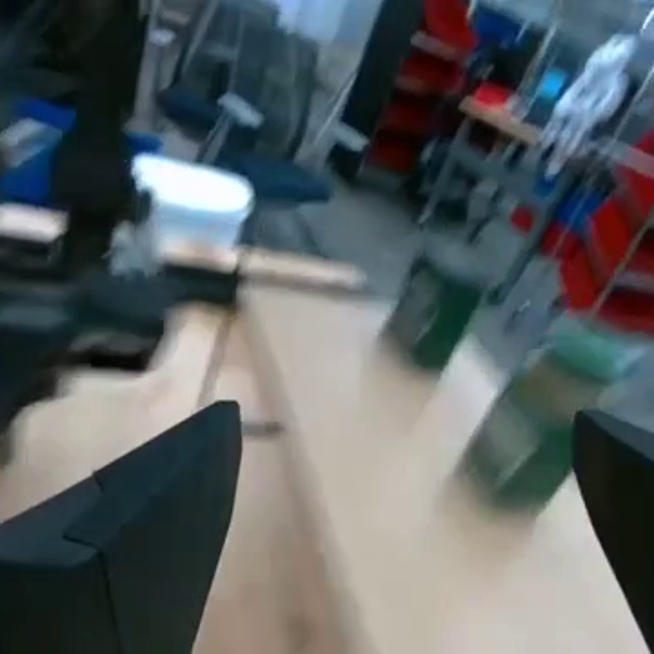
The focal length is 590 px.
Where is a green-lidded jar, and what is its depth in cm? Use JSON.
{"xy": [516, 464], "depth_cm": 30.4}
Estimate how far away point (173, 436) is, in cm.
8.9
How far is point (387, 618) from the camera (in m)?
0.24
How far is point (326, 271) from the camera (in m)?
0.92
